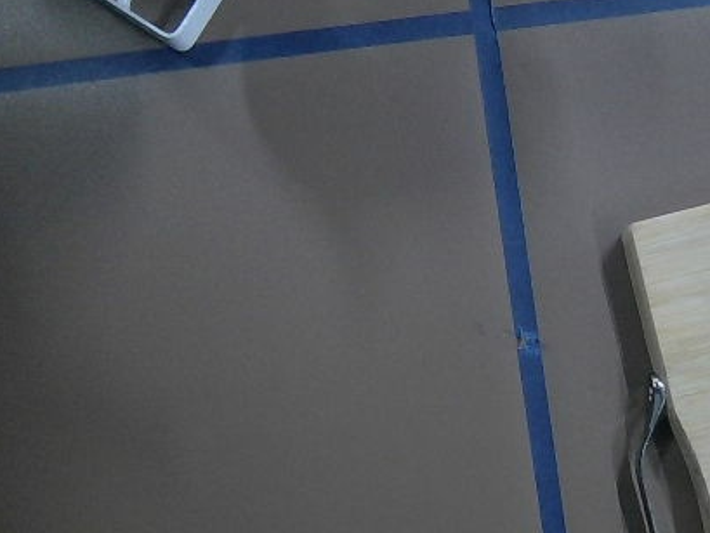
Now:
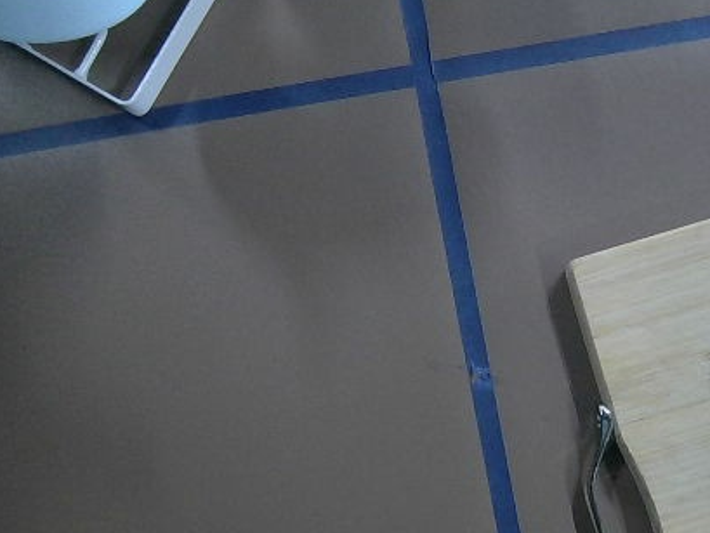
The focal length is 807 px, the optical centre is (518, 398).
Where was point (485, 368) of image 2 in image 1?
[533, 334]
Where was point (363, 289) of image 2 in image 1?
[410, 244]
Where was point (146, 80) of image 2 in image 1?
[192, 13]
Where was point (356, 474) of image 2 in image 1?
[395, 438]
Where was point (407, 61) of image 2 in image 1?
[465, 6]
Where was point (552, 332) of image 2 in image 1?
[606, 299]
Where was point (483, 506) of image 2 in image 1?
[525, 476]
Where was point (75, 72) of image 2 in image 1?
out of view
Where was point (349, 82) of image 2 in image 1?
[404, 26]
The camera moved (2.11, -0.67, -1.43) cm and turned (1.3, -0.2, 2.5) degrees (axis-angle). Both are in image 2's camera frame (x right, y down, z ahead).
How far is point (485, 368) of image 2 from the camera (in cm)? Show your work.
Match in image 1: (533, 334)
Lens distortion: small
Corrected for the turn = (533, 334) rotated by (-1.3, 0.2, -2.5) degrees = (533, 352)
Shift in x = 533 − 485 = 48 px
Pixels from centre = 533 − 518 = 15 px
Depth = (focal length × move right − pixels from centre × move ahead) / shift = (807 × 2.11 − 15 × (-1.43)) / 48 = (1702.77 − (-21.45)) / 48 = 1724.22 / 48 = 35.9 cm
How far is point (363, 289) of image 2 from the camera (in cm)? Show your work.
Match in image 1: (410, 244)
Lens distortion: small
Corrected for the turn = (410, 244) rotated by (-1.3, 0.2, -2.5) degrees = (407, 268)
Shift in x = 407 − 363 = 44 px
Pixels from centre = 407 − 518 = -111 px
Depth = (focal length × move right − pixels from centre × move ahead) / shift = (807 × 2.11 − (-111) × (-1.43)) / 44 = (1702.77 − 158.73) / 44 = 1544.04 / 44 = 35.1 cm
